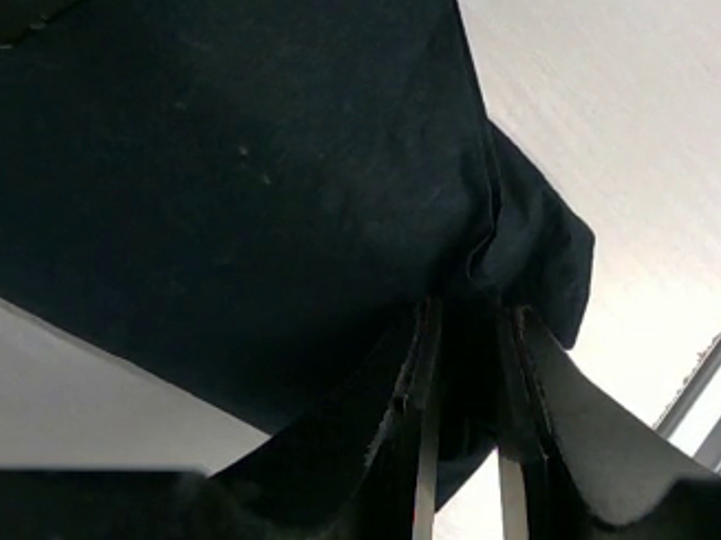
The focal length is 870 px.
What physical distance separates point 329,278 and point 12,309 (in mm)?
49

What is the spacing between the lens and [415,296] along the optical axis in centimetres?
15.7

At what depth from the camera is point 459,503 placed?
0.174 metres

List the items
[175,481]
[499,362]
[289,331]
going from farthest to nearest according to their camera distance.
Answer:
[289,331], [499,362], [175,481]

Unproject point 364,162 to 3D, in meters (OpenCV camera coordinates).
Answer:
(0.001, -0.019, 0.150)

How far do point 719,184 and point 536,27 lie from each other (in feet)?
0.187

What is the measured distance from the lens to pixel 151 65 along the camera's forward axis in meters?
0.135

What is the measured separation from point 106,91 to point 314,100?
3.2 centimetres

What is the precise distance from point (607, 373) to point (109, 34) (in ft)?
0.377

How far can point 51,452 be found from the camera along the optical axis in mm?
144

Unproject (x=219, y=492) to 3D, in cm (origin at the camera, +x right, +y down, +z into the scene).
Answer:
(-0.6, 1.0, 4.2)

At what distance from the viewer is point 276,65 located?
142 millimetres

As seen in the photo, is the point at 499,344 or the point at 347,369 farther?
the point at 347,369

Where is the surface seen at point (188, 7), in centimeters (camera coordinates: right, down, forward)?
(-2.6, -4.0, 13.5)

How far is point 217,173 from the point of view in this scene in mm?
143

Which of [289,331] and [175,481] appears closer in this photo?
[175,481]

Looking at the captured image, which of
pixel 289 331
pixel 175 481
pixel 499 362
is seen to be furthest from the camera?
pixel 289 331

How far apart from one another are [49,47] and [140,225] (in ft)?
0.096

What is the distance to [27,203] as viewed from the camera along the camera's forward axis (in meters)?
0.135

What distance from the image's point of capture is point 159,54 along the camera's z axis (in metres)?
0.135

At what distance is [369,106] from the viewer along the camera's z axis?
14.9cm

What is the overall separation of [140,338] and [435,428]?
2.00 inches
